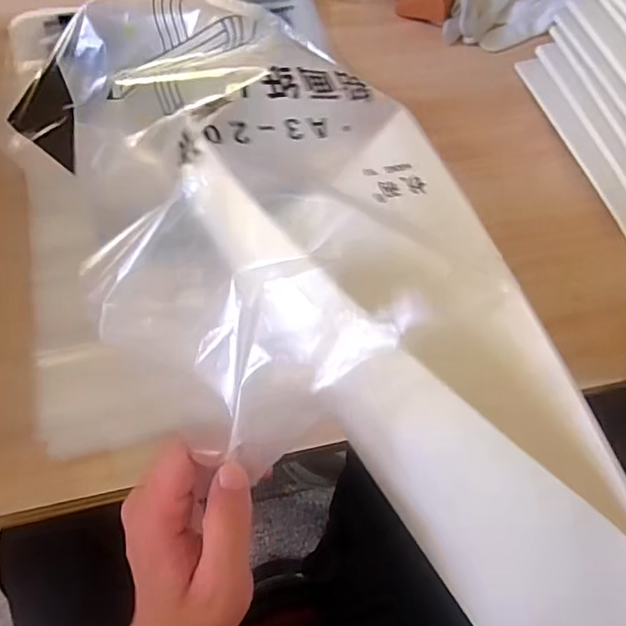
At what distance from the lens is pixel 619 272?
483 millimetres

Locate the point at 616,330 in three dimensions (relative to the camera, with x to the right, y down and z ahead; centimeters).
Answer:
(27.2, 1.6, 46.2)

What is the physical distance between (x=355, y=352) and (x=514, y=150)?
408 mm

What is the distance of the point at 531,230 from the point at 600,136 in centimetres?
12.9

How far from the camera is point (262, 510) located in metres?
1.09

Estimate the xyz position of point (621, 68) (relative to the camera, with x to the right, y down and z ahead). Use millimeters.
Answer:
(292, -231, 484)

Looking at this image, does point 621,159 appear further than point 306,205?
Yes

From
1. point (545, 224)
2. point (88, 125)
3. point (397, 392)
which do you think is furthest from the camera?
point (545, 224)

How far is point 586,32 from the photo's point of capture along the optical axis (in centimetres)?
51.4

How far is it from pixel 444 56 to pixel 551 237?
275mm

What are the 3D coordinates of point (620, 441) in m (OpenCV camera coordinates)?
(0.804, 0.336, 1.354)

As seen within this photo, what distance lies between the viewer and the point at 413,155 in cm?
34.0

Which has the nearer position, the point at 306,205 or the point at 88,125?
the point at 306,205

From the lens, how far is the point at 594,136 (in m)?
0.52

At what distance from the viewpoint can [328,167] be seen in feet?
1.00

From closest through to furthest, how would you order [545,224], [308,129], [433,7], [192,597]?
[192,597] → [308,129] → [545,224] → [433,7]

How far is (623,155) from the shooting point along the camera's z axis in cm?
49.4

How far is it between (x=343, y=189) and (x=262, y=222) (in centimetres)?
6.3

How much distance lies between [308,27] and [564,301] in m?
0.42

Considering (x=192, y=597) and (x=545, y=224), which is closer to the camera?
(x=192, y=597)

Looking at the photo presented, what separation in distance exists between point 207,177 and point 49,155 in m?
0.25

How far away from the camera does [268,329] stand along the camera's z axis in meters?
0.26

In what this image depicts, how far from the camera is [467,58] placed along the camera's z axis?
1.994ft
